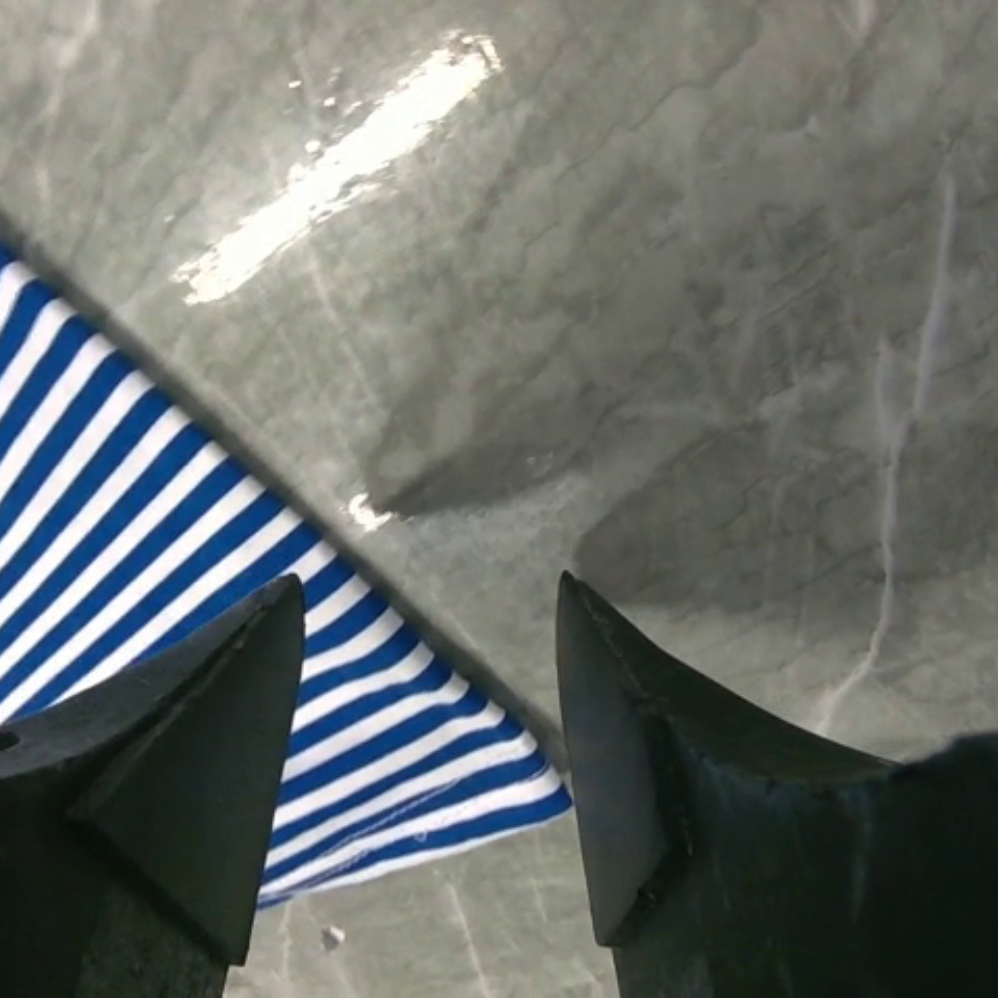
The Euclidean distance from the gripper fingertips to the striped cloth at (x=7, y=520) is 0.114 m.
